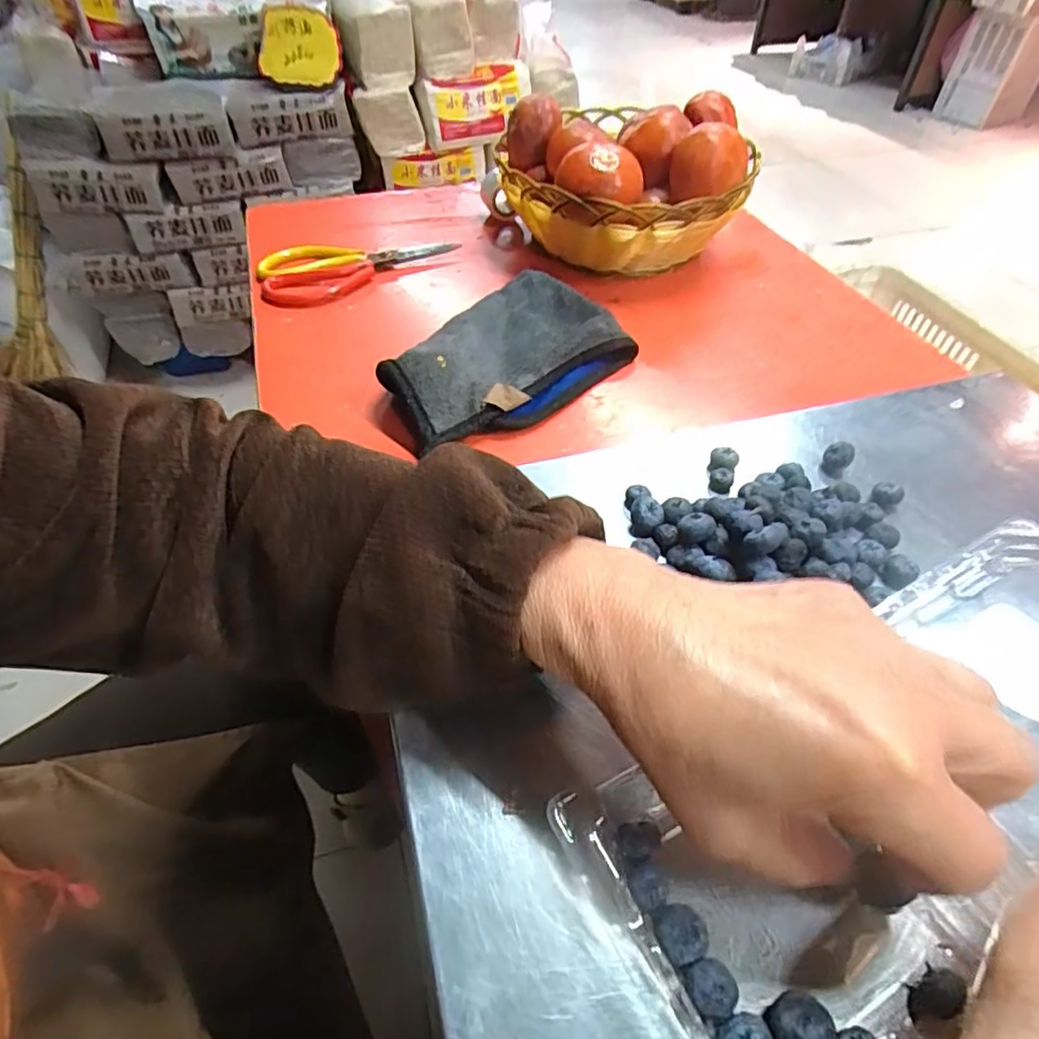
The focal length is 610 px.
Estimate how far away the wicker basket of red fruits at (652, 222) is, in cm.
62.1
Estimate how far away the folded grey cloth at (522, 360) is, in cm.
50.8
